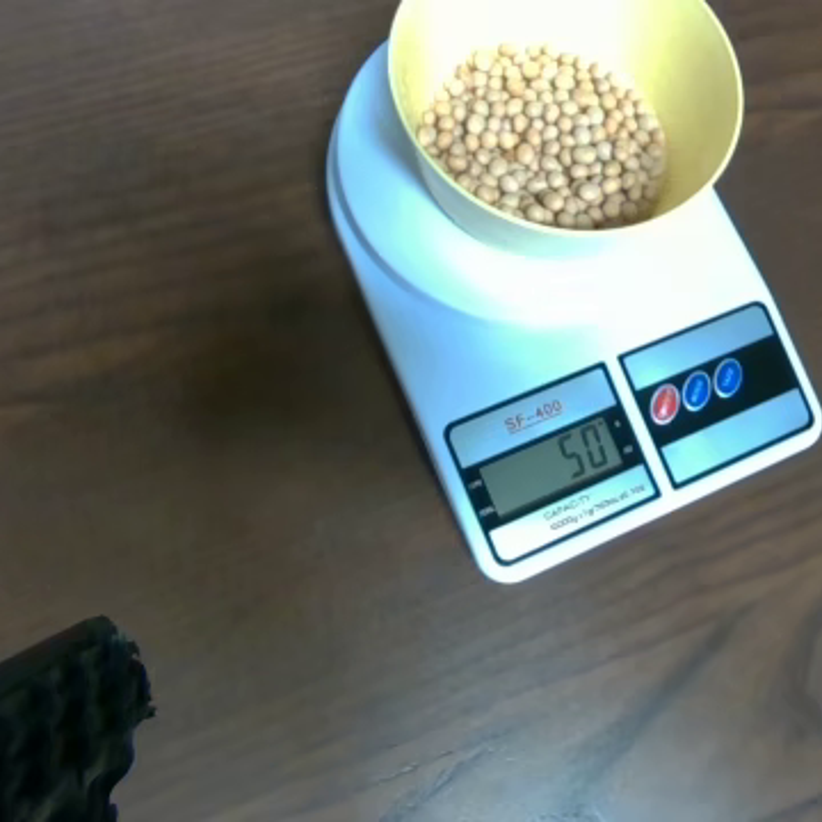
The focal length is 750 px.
Please find the distance between the scale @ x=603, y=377 and the gripper's fingertips.
1: 38 centimetres
2: 20 centimetres
=> 2
Calculate the tool-frame translation, excluding approach, that aligns the gripper with the bowl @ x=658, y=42.
1: 6 centimetres right, 7 centimetres up
2: 6 centimetres right, 7 centimetres down
3: 6 centimetres left, 7 centimetres down
4: 6 centimetres left, 7 centimetres up
=> 1
Along the direction of approach, how far does the bowl lie ahead of the tips?
1: 14 centimetres
2: 24 centimetres
=> 2
